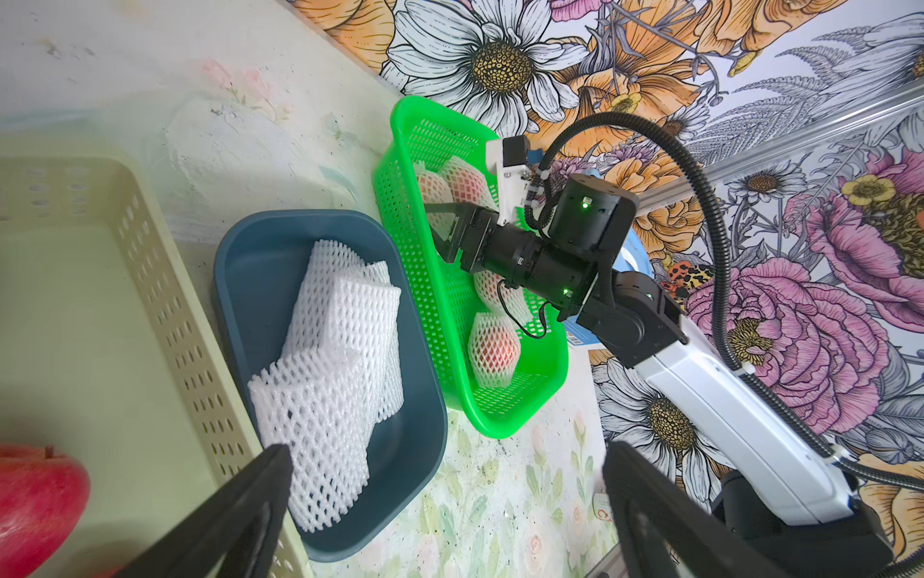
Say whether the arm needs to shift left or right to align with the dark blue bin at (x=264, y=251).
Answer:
left
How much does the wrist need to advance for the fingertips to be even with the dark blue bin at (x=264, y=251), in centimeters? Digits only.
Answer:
21.0
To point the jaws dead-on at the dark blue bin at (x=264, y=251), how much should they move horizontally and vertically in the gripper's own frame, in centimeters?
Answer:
left 16.9, down 2.3
